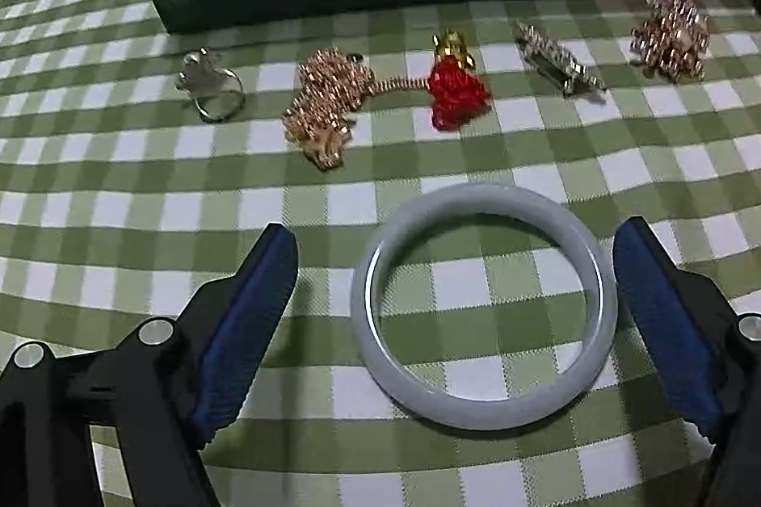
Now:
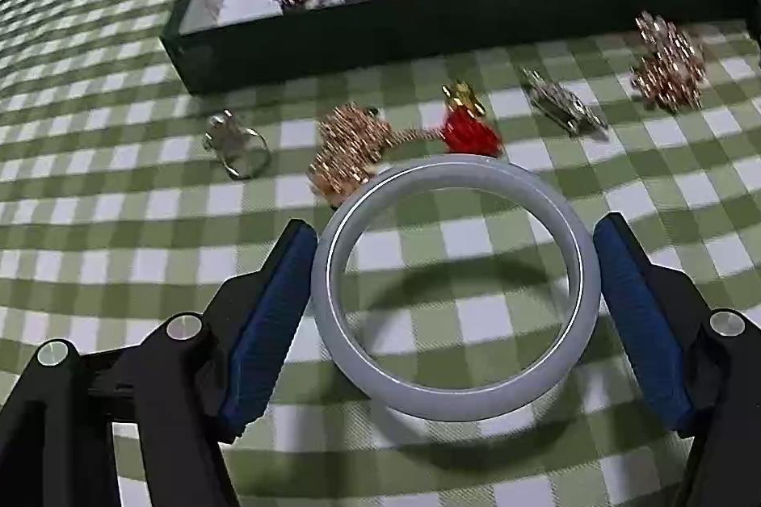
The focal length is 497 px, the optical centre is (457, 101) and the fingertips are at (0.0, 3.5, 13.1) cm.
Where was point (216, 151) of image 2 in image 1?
[189, 92]
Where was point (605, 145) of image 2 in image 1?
[601, 108]
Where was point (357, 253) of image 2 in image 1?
[328, 210]
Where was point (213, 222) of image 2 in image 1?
[181, 166]
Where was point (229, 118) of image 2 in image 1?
[204, 56]
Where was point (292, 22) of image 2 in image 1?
out of view
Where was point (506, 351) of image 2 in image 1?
[483, 321]
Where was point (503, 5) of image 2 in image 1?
out of view
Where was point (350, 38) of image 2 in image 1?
out of view
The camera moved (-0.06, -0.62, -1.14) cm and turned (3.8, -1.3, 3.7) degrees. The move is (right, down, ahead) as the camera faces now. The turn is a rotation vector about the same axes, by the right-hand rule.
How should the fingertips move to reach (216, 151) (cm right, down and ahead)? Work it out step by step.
In image 1: (189, 92)
Lens distortion: too large to triangulate
Estimated depth: about 18.4 cm
Right of the camera: about -9.8 cm
Down from the camera: about 2.1 cm
From the fingertips = (right, down, depth) - fingertips = (-9.8, 2.1, 18.4) - (0.0, 3.5, 13.1) = (-9.8, -1.4, 5.3) cm
Is that point where the fingertips would close? no
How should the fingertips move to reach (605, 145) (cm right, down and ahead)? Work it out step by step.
In image 1: (601, 108)
Lens distortion: too large to triangulate
Estimated depth: about 18.4 cm
Right of the camera: about 5.7 cm
Down from the camera: about 1.7 cm
From the fingertips = (right, down, depth) - fingertips = (5.7, 1.7, 18.4) - (0.0, 3.5, 13.1) = (5.7, -1.8, 5.3) cm
Is that point where the fingertips would close? no
